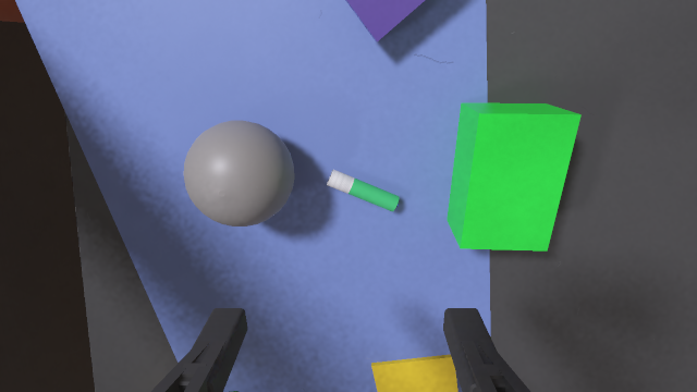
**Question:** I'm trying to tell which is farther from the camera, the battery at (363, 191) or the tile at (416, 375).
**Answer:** the tile

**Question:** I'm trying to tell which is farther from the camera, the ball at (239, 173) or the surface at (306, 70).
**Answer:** the surface at (306, 70)

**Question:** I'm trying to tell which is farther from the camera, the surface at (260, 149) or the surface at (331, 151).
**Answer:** the surface at (331, 151)

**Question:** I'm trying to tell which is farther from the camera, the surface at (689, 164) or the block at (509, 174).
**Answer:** the surface at (689, 164)

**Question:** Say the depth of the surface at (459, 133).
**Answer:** 8.1 in

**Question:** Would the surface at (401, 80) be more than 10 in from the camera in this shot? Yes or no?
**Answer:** no

